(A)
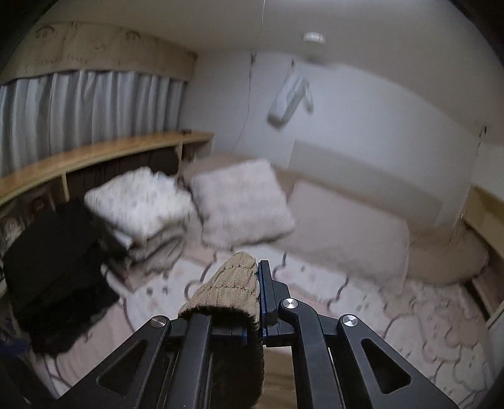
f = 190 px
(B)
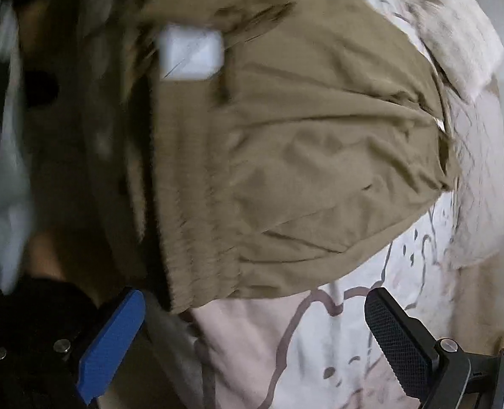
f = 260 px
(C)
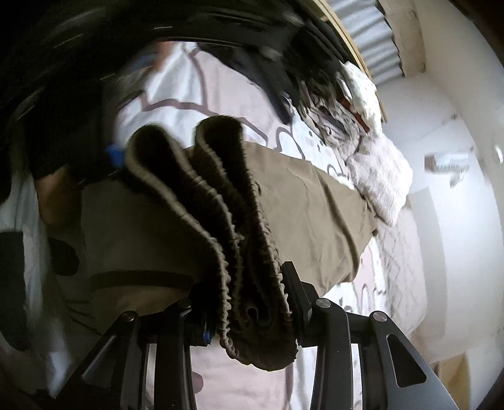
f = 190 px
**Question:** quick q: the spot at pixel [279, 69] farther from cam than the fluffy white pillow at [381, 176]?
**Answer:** No

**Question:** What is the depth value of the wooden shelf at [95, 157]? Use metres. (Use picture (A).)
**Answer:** Around 0.485 m

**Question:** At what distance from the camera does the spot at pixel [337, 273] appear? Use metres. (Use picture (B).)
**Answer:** Around 0.261 m

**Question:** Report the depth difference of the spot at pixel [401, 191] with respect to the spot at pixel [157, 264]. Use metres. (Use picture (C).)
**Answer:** Around 0.570 m

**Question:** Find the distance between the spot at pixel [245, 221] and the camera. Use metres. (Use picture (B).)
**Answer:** Around 0.189 m

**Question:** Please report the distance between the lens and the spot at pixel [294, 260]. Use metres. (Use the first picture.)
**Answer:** Around 0.701 m

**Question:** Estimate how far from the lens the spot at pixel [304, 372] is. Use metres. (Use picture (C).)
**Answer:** Around 0.205 m

